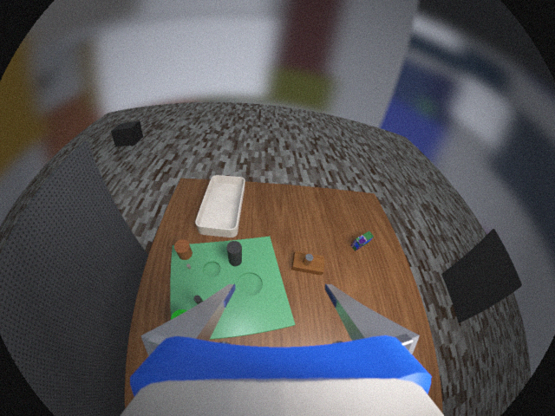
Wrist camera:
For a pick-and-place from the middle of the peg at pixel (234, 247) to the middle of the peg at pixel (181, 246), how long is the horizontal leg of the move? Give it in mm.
~99 mm

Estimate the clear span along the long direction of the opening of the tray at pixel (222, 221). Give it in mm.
~167 mm

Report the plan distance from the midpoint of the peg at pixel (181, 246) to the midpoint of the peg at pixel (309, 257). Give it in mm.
~234 mm

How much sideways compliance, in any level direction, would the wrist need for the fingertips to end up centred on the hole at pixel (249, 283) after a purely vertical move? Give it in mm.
~75 mm

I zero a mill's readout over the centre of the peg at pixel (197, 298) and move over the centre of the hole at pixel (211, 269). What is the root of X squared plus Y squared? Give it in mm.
~76 mm

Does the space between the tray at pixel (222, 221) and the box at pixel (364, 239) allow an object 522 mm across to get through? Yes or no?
no

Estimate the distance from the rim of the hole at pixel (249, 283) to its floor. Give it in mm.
~5 mm

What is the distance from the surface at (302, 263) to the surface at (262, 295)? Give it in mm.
~99 mm

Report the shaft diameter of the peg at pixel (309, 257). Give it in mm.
~15 mm

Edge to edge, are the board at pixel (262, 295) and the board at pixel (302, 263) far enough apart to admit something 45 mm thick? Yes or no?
no

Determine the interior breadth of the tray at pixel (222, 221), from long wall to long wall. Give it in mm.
~84 mm

